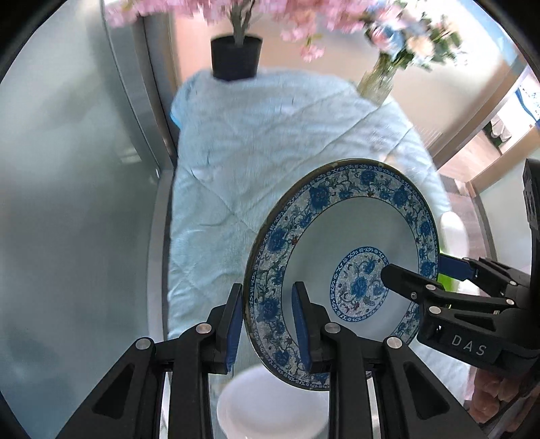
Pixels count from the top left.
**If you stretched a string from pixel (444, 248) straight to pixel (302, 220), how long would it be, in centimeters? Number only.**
42.1

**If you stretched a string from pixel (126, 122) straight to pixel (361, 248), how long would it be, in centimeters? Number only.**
76.3

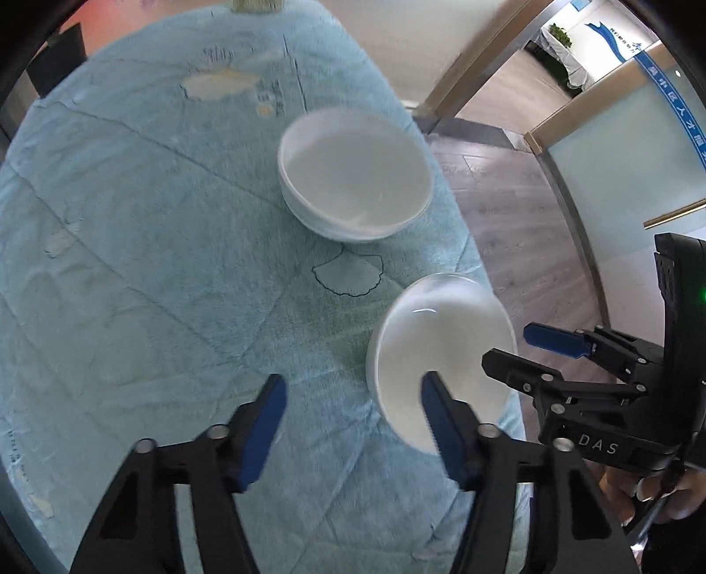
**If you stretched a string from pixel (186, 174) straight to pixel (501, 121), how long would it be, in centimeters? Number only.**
175.7

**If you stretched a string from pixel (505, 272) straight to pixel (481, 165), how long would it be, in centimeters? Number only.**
50.9

